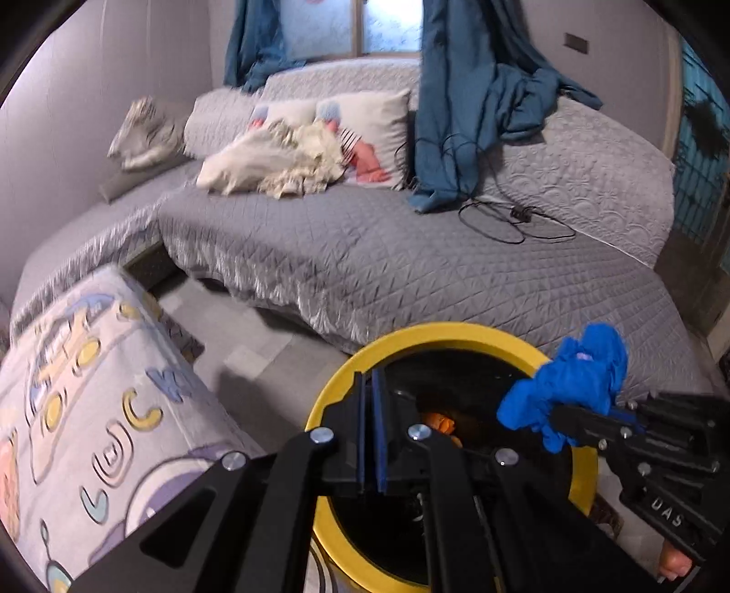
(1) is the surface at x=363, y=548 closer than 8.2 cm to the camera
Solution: no
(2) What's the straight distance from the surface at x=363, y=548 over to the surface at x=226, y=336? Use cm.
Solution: 95.5
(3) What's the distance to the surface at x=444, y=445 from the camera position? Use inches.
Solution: 2.9
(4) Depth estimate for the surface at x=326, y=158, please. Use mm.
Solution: 851
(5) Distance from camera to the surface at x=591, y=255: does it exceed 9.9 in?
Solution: yes
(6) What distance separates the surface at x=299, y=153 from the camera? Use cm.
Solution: 83.7
